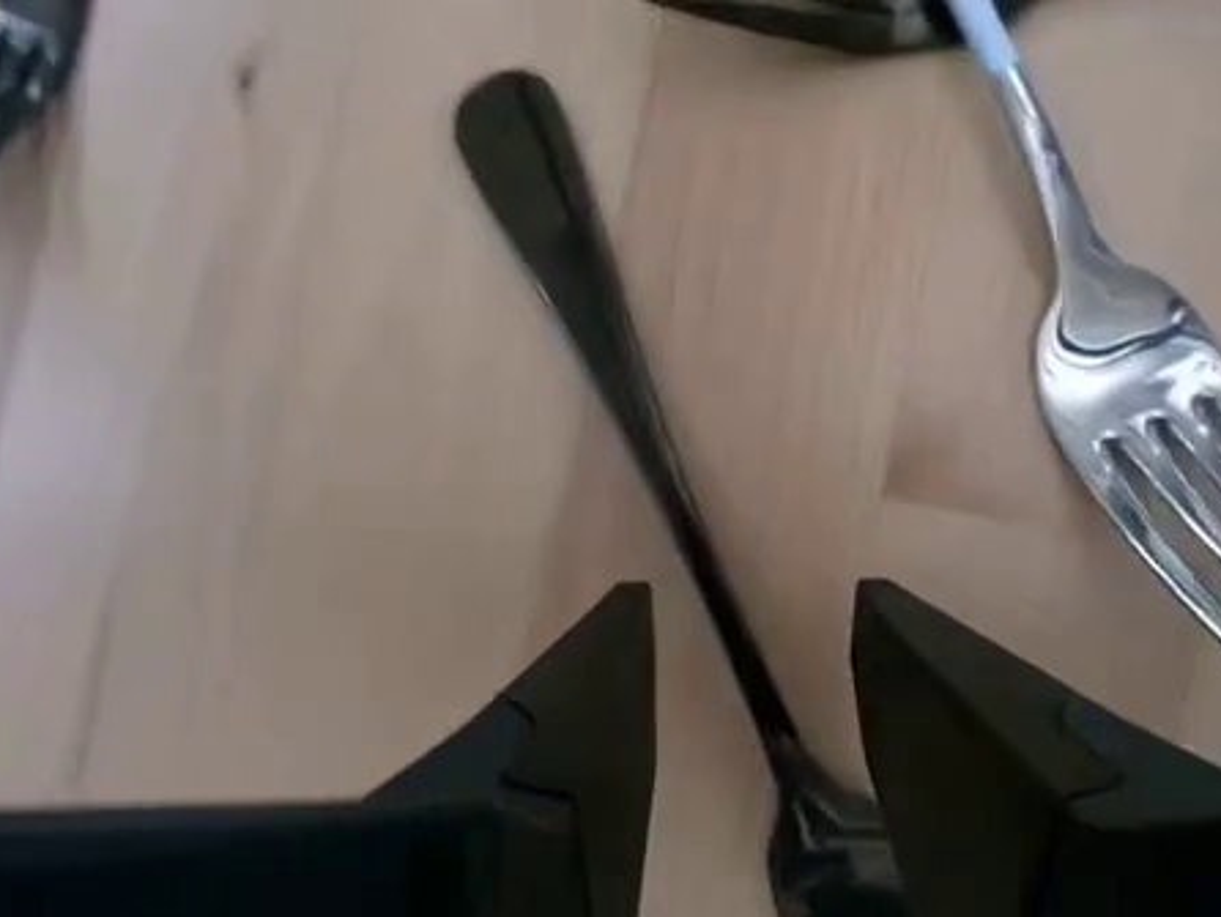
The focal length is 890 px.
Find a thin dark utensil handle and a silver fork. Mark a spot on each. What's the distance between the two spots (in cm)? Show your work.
Thin dark utensil handle: pixel (513, 127), depth ≈ 13.7 cm
Silver fork: pixel (1170, 439), depth ≈ 12.5 cm
Gap across the image ≈ 10.7 cm
Depth gap = 13.7 − 12.5 = 1.2 cm
Total distance = √(gap across the image² + depth gap²) = √(10.7² + 1.2²) = 10.8 cm
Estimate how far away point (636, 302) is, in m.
0.14
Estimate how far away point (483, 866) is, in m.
0.04
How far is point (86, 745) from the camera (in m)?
0.14
